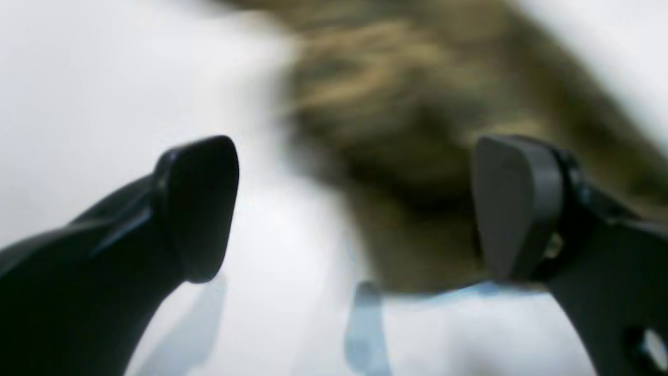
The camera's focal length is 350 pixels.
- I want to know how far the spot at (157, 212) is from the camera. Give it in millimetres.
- 71 millimeters.
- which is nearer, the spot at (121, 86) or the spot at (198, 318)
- The spot at (198, 318).
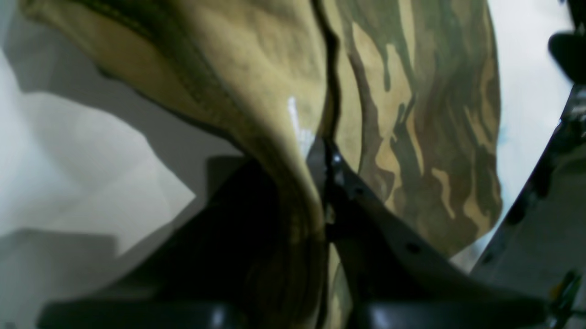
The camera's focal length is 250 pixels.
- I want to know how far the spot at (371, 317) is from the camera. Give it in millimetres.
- 38 millimeters.
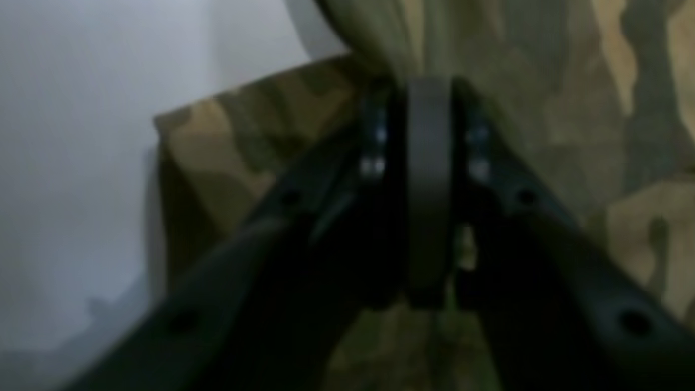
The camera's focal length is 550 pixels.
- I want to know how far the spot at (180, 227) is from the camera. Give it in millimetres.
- 150 millimeters.
